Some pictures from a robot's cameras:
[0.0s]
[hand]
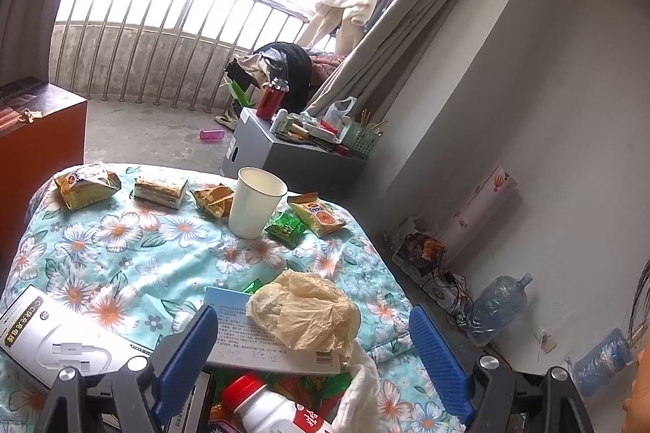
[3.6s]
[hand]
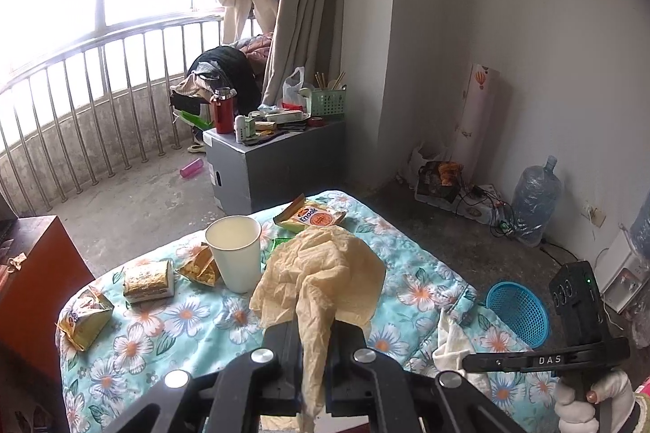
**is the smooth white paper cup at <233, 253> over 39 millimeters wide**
Yep.

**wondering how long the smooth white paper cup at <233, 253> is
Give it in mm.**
102 millimeters.

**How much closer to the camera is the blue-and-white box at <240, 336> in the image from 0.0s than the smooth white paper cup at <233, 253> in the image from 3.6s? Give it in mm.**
85 millimeters.

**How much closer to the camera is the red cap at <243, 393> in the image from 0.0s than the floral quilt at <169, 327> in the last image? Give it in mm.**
109 millimeters.

